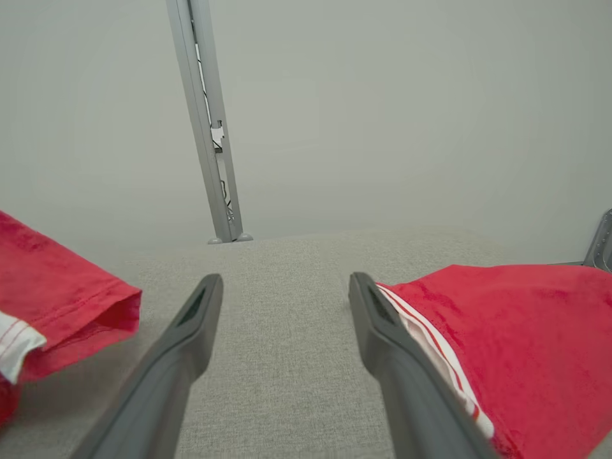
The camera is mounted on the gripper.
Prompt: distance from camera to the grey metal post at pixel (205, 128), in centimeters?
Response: ~68.0 centimeters

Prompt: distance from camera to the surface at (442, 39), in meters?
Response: ~0.685 meters

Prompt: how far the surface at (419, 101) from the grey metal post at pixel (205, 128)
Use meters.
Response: ~0.466 meters

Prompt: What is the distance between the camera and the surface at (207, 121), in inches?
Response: ~26.7 inches

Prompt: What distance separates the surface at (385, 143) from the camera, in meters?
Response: ~0.744 meters

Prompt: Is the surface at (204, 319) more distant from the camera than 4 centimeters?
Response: Yes

